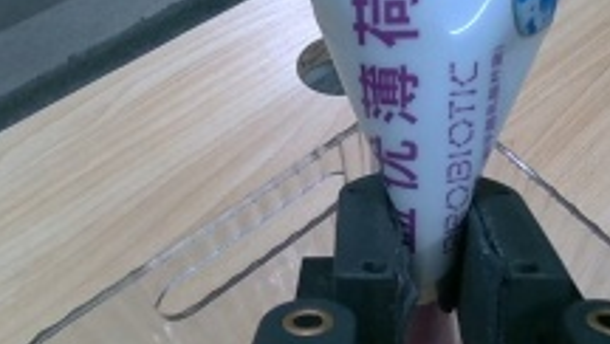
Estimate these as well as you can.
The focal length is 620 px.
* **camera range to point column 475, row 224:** 89 mm
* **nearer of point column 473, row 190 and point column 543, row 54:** Point column 473, row 190
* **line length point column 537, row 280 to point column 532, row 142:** 226 mm
